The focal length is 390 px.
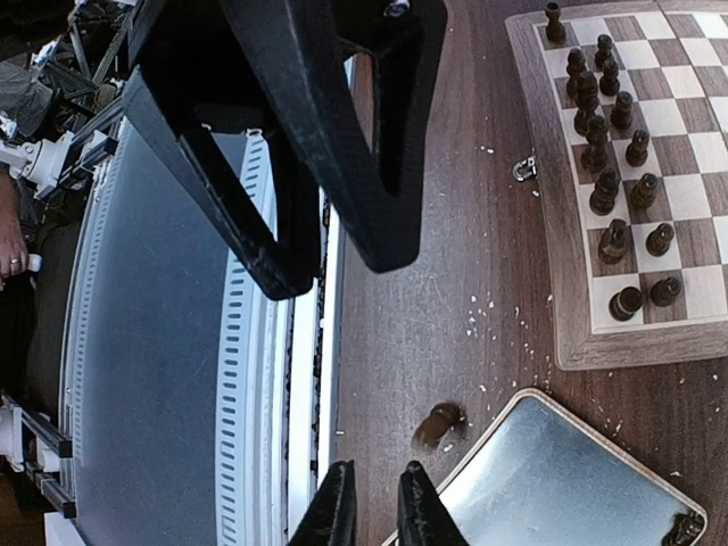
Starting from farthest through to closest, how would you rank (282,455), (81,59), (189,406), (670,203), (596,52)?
(81,59), (189,406), (282,455), (596,52), (670,203)

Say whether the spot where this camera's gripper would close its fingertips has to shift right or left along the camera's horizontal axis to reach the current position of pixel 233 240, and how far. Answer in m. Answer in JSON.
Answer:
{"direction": "left", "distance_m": 0.036}

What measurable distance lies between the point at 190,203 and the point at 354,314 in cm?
26.2

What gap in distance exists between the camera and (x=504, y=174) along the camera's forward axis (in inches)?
10.62

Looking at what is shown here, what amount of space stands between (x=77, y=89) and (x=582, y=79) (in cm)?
349.3

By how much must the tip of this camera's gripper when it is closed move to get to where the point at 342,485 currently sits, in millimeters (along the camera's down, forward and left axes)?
(-6, -13, 8)

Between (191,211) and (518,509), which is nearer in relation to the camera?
(518,509)

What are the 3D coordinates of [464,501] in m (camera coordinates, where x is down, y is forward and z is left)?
(0.156, 0.225, -0.064)

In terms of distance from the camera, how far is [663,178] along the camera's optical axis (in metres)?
0.19

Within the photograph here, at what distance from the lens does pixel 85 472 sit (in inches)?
16.93

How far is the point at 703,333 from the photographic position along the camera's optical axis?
165 mm

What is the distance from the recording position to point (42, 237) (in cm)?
71.6

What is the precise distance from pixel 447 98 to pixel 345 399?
10.33 inches

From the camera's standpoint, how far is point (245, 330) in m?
0.34

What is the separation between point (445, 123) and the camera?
0.992 feet

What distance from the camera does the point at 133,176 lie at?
1.696 ft

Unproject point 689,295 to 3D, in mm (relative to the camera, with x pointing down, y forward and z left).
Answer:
(15, 174, -189)

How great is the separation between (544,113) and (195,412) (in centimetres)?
40.6

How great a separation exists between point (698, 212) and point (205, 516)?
487mm

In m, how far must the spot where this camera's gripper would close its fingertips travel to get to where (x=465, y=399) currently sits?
0.17

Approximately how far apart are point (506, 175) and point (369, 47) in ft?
0.68

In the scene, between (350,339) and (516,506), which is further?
(350,339)

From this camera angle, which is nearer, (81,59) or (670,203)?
(670,203)

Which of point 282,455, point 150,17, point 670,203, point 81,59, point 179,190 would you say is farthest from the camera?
point 81,59

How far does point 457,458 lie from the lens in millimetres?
237

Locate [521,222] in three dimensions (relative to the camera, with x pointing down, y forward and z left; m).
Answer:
(-0.034, 0.257, -0.107)

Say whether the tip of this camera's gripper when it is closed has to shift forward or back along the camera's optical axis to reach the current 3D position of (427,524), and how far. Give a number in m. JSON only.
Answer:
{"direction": "back", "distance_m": 0.030}
